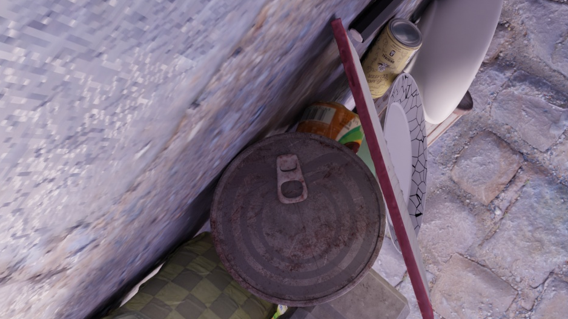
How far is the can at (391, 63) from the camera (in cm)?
55.2
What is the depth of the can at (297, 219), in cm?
43.0
